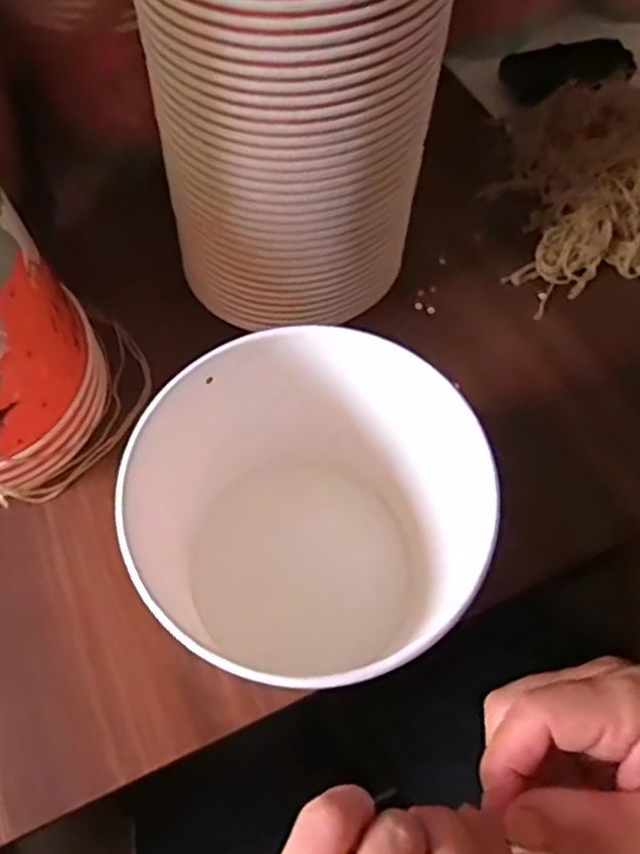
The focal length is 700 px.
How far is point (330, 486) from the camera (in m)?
0.296
